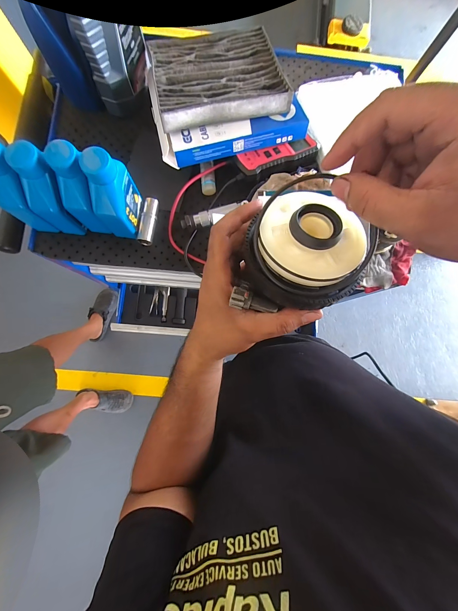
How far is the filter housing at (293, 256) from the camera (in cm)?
19.8
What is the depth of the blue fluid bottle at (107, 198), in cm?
37.4
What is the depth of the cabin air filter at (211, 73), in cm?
42.2
